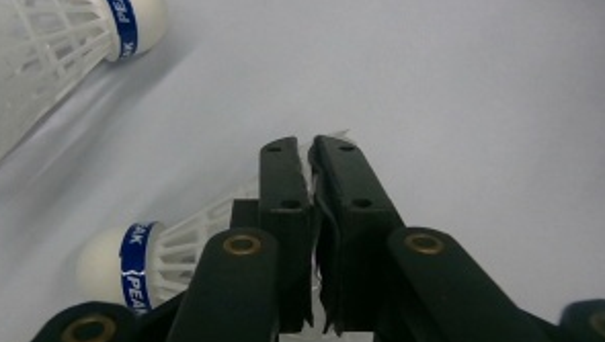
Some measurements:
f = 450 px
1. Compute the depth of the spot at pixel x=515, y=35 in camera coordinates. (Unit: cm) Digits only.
19.2
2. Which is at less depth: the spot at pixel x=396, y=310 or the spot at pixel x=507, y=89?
spot at pixel x=396, y=310
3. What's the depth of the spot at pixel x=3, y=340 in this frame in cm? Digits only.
11.9
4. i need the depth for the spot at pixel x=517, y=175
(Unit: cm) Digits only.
17.3
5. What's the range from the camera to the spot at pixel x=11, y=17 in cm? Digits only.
10.4
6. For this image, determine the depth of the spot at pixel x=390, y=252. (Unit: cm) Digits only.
7.6
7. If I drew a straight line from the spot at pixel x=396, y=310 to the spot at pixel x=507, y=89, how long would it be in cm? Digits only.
14.0
